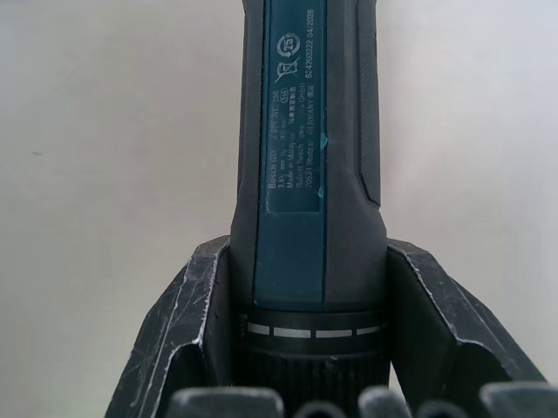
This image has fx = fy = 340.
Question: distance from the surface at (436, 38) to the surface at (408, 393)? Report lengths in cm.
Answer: roughly 12.5 cm

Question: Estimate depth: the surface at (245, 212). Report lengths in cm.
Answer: That's 7.7 cm.

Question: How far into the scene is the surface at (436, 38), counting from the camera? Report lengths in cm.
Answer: Somewhere near 13.1 cm.

